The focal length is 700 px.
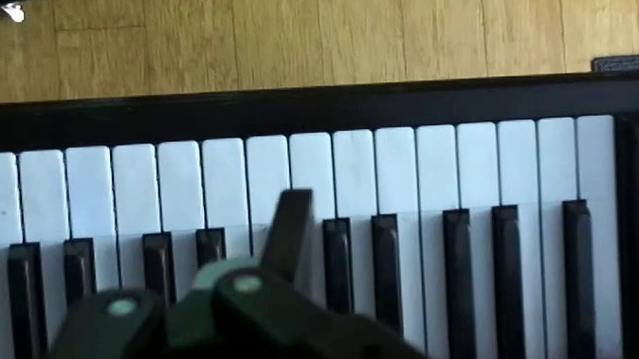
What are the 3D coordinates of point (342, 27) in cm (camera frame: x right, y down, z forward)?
(3.9, -24.9, 112.6)

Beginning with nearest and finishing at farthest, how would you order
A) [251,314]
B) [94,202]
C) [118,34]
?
[251,314], [94,202], [118,34]

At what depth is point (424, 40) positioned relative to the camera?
1135 millimetres

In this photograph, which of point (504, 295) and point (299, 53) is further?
point (299, 53)

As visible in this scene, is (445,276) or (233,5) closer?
(445,276)

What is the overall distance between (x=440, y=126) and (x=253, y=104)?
0.349 ft

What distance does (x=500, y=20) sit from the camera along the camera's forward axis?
1.140 metres

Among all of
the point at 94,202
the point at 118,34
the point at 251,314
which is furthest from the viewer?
the point at 118,34

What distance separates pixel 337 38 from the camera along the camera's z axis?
1.126 metres

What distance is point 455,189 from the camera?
0.390 m

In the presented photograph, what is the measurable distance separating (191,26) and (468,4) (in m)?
0.456

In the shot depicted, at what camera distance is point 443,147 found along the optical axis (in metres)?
0.388

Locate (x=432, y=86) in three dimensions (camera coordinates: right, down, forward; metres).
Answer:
(0.067, -0.055, 0.404)

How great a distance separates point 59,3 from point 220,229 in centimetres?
85.2

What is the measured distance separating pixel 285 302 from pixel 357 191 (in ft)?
0.905

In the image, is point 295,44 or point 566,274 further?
point 295,44

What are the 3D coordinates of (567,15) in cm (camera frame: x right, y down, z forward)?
(42.2, -27.9, 114.6)

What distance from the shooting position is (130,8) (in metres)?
1.105

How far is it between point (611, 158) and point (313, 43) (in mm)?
781

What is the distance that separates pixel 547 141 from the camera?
0.391 meters

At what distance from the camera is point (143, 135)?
390mm

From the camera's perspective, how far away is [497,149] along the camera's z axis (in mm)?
390

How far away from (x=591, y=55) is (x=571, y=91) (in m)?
0.833
